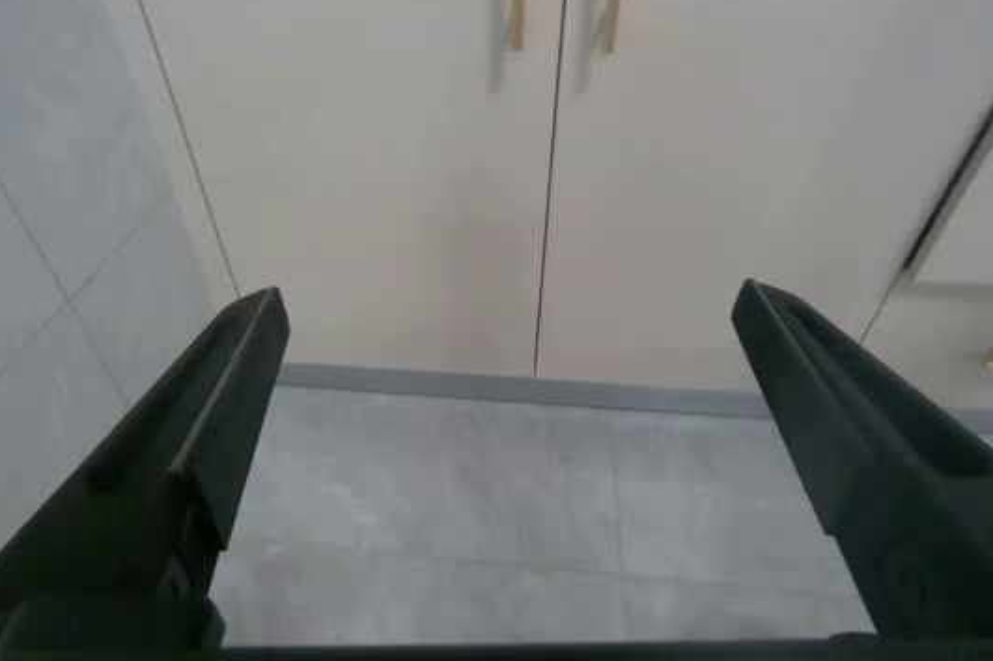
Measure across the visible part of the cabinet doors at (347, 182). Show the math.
Real size: about 38.7 cm
Edge pixels: (206, 182), (547, 182)
Size in pixels = 547 - 206 = 341 px
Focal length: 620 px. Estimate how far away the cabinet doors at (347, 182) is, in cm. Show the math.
Depth = focal length * real size / size in pixels = 620 * 38.7 / 341 = 70.4 cm
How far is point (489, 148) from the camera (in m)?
0.650
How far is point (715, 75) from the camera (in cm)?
57.5
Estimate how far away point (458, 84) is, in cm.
60.5
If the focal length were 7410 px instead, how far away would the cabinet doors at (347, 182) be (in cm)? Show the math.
Depth = focal length * real size / size in pixels = 7410 * 38.7 / 341 = 841.0 cm
